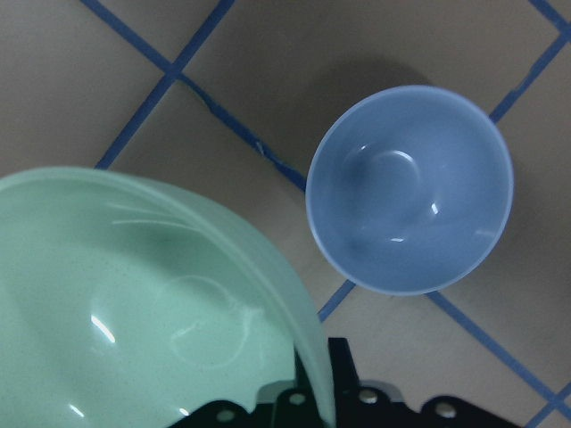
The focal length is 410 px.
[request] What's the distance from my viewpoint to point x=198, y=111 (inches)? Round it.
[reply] 14 inches.
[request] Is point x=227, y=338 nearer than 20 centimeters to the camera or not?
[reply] Yep.
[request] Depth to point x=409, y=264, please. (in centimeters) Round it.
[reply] 34 centimeters.
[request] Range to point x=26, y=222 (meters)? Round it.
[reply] 0.14 meters.
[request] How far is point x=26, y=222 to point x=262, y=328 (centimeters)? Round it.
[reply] 9 centimeters.
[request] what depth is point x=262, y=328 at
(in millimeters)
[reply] 165 millimeters.
